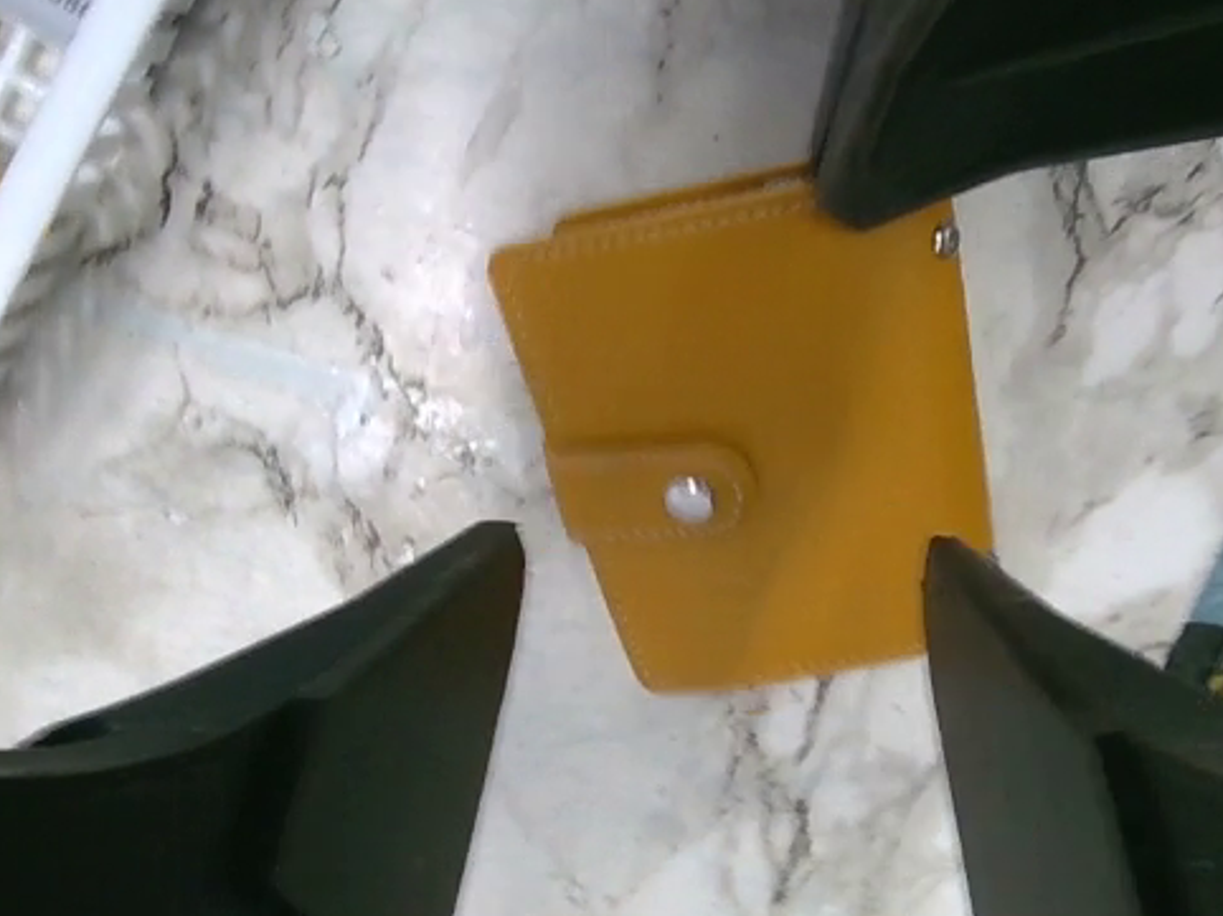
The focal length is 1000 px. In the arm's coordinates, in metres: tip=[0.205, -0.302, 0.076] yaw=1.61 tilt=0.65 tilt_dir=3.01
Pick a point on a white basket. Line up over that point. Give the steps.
White basket: pixel (74, 135)
Going straight down, the gripper lands at: (695, 491)
Error right in the picture ~ -0.089 m
Error up in the picture ~ 0.063 m
Picture right, in the arm's axes = (cos(yaw), sin(yaw)) = (cos(1.61), sin(1.61)) = (-0.039, 0.999)
Picture up, in the arm's axes = (-sin(yaw), cos(yaw)) = (-0.999, -0.039)
Move = error right * picture right + error up * picture up = -0.089 * (-0.039, 0.999) + 0.063 * (-0.999, -0.039) = (-0.059, -0.091) m
Goal = tip + move = (0.205, -0.302) + (-0.059, -0.091) = (0.146, -0.393) m
Distance to move = sqrt((-0.059)**2 + (-0.091)**2) = 0.108 m
Lined up before the move (within 0.02 m)? 0.108 >= 0.02, so no
